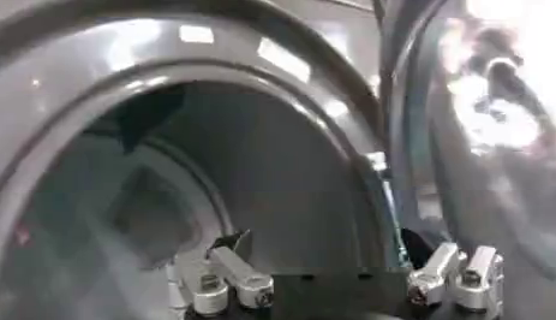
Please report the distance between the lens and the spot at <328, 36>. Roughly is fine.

Roughly 0.50 m from the viewpoint.

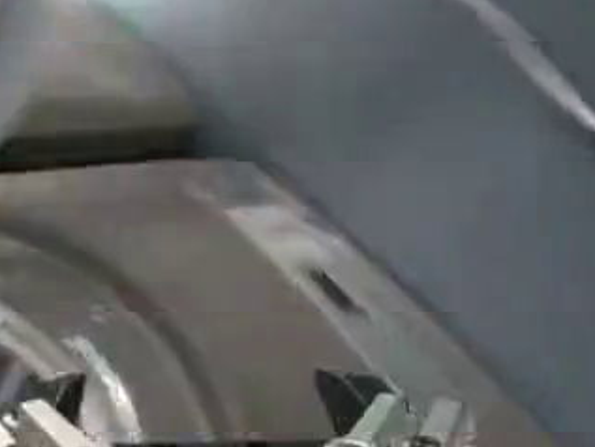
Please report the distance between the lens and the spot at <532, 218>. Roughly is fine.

Roughly 0.43 m from the viewpoint.

